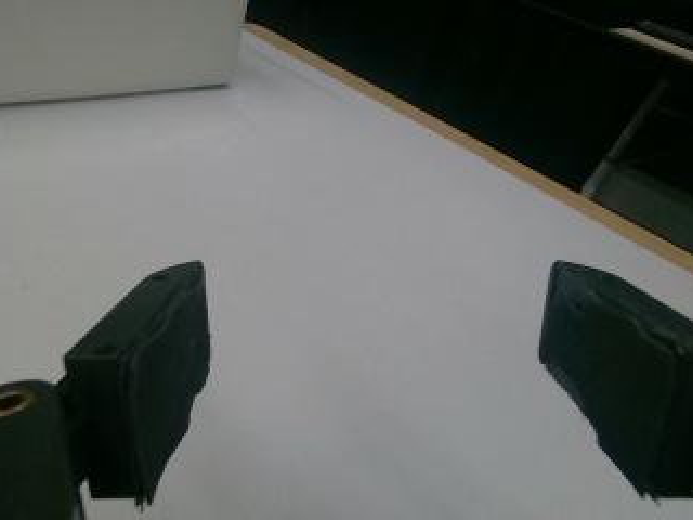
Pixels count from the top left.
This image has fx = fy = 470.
how far away is the bare white table at (x=330, y=217) from the camera in this shot
Measure in millimetres. Just the number. 305
Estimate depth: the spot at pixel (x=131, y=258). Measure in millimetres. Just the number. 228
Give me the range from the camera to the spot at pixel (x=118, y=48). Measure in millimetres. Just the number. 331
how far away is the spot at pixel (x=228, y=328) from the camera in this shot
Measure in millimetres. Just the number. 211
Looking at this photo, is the spot at pixel (x=18, y=161) or the spot at pixel (x=380, y=369) farther from where the picture was taken? spot at pixel (x=18, y=161)
Distance, the spot at pixel (x=18, y=161) to the bare white table at (x=330, y=217)? Measure in millimetres. Just the number. 185
Estimate, in the real 3D scene, the distance from the spot at pixel (x=131, y=258) to the spot at pixel (x=118, y=48). Measure in millimetres. Just the number. 193
Straight-line distance, the spot at pixel (x=380, y=369) to the spot at pixel (x=228, y=328)? Measure in millimetres. Just the number. 72
